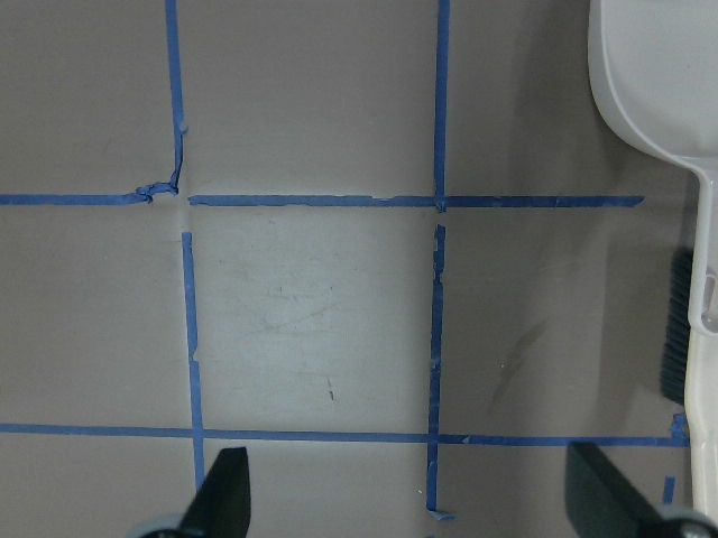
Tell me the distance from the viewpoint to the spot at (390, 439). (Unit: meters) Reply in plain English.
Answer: Roughly 0.525 metres from the viewpoint.
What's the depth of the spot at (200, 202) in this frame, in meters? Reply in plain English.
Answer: 0.486 metres or so.
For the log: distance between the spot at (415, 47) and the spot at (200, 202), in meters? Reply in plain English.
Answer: The distance is about 0.239 metres.
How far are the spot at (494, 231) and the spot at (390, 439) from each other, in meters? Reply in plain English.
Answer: They're about 0.231 metres apart.
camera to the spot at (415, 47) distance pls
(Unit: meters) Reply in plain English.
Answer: Maybe 0.454 metres.
